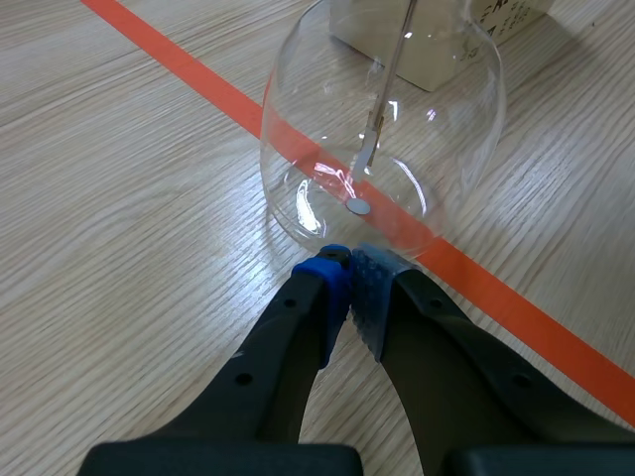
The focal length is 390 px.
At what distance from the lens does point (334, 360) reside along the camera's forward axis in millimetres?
157

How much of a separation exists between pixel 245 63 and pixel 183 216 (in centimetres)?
12.6

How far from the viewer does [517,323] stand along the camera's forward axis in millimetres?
173

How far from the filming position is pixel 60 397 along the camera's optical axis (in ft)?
0.464

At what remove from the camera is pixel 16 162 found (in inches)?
7.70

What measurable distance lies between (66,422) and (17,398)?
0.070ft

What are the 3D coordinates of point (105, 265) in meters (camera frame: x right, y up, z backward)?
(-0.094, -0.008, -0.170)

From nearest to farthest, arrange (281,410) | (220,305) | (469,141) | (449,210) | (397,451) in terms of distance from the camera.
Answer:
(281,410), (397,451), (220,305), (449,210), (469,141)

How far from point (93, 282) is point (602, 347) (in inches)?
8.82

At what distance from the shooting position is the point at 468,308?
0.175m

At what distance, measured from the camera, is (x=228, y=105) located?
0.231 meters

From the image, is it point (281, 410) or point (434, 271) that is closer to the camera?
point (281, 410)

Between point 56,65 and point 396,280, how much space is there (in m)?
0.257

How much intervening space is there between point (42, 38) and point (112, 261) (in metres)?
0.185

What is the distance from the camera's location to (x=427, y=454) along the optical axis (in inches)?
3.57

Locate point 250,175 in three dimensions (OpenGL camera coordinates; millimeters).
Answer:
(-37, 37, -204)

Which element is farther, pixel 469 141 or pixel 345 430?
pixel 469 141

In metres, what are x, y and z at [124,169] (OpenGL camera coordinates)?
(-0.101, 0.040, -0.199)

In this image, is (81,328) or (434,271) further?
(434,271)

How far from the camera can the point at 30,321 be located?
0.507 feet

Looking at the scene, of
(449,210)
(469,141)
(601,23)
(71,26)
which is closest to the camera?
(449,210)

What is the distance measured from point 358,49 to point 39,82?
0.201 m

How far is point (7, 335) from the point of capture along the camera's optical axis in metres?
0.151
